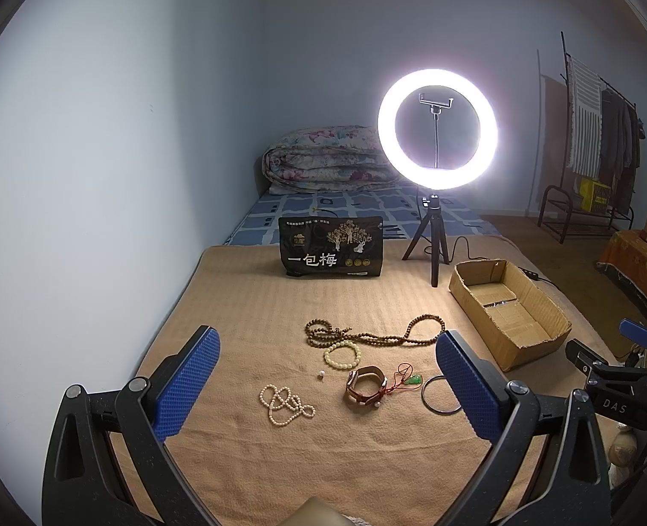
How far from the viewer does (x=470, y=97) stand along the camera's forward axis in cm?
38.9

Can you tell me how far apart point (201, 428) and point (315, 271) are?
16.48 inches

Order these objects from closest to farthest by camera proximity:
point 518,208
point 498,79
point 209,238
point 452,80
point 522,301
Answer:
point 452,80 → point 522,301 → point 209,238 → point 498,79 → point 518,208

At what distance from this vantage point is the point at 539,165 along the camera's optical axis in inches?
63.05

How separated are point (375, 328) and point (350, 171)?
3.211ft

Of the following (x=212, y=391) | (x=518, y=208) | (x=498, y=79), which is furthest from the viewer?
(x=518, y=208)

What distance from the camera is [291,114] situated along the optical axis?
150.2cm

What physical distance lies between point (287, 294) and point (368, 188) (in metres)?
0.92

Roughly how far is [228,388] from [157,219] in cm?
38.3

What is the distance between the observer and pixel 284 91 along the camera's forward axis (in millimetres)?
1418

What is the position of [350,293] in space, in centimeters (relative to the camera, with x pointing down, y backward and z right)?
(6.5, -56.3, 5.9)

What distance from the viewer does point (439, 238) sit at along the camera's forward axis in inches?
22.19

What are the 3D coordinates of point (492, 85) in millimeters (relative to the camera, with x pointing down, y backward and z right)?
(-1318, -1320, 1275)

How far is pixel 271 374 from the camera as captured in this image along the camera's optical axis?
1.264 ft

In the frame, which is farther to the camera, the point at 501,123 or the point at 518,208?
the point at 518,208

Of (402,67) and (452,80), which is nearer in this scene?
(452,80)

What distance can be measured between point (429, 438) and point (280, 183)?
4.016 feet

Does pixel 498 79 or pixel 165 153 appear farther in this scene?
pixel 498 79

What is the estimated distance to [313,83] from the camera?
139.0 cm

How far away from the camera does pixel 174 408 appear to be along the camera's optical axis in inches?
2.70

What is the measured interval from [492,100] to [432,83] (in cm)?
169.5

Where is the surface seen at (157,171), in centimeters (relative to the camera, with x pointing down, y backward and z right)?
(-19.8, -46.9, -36.8)

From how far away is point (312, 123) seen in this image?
5.038 ft
